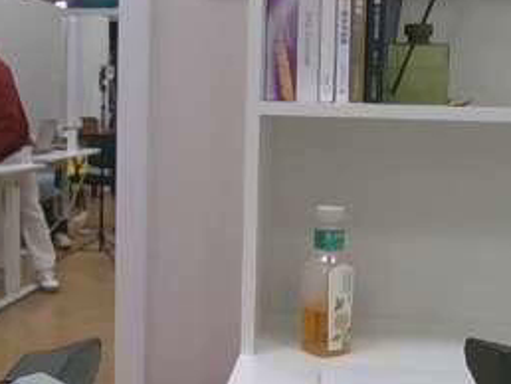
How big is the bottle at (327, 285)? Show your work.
Real size ~ 20.0 cm
Endpoints: (327, 206), (327, 355)
Apparent size = 355 - 206 = 149 px
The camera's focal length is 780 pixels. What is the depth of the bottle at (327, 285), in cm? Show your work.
Distance = focal length * real size / apparent size = 780 * 20.0 / 149 = 104.7 cm
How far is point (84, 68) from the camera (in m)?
5.340
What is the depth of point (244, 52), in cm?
127.3
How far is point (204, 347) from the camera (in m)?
1.328
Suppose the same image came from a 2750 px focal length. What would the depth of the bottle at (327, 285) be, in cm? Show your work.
Distance = focal length * real size / apparent size = 2750 * 20.0 / 149 = 369.1 cm
